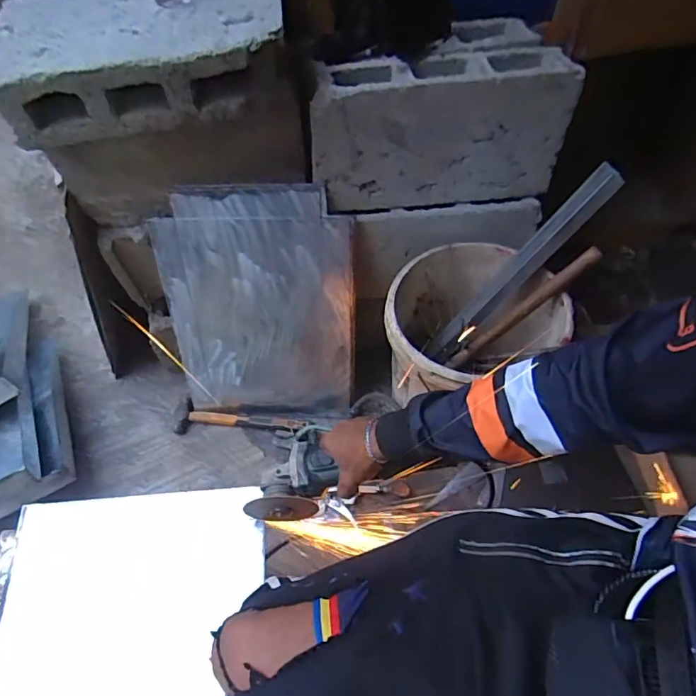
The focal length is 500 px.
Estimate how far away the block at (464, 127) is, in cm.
80.2
